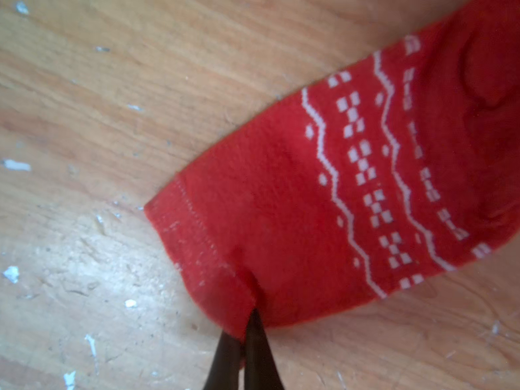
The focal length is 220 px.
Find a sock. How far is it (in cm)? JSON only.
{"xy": [390, 173], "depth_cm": 8.6}
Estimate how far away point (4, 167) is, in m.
0.089
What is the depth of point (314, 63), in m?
0.085
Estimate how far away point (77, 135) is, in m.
0.088
